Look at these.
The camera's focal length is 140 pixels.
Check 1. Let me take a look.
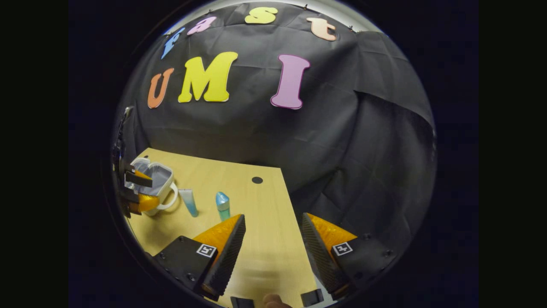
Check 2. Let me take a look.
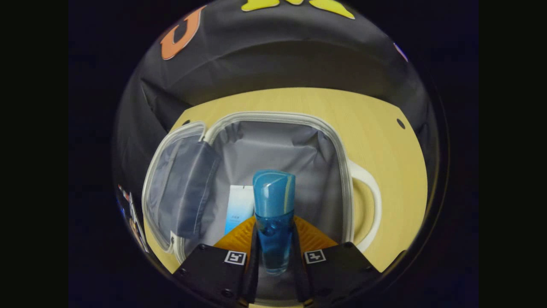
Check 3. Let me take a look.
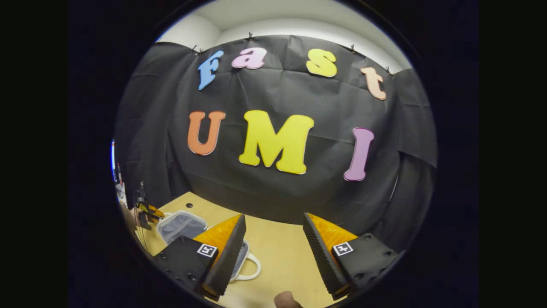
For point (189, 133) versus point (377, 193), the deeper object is point (189, 133).
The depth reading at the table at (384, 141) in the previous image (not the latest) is 28.0 centimetres.
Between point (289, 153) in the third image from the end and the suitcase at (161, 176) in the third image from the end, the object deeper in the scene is point (289, 153) in the third image from the end.
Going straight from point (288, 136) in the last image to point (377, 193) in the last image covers 66.3 centimetres.
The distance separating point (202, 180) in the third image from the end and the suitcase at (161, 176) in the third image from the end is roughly 21.3 centimetres.
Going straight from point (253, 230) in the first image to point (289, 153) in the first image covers 53.3 centimetres.
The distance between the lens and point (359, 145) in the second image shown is 28.7 centimetres.
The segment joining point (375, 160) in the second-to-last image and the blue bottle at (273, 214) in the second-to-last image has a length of 29.1 centimetres.
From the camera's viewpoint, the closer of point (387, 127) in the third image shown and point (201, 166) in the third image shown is point (387, 127) in the third image shown.
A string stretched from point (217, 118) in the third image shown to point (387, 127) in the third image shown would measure 99.2 centimetres.
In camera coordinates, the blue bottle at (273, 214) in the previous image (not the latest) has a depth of 10.7 centimetres.
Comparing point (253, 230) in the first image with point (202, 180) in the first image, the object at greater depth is point (202, 180) in the first image.
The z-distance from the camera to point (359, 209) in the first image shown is 76.0 centimetres.
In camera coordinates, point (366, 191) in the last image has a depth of 66.1 centimetres.
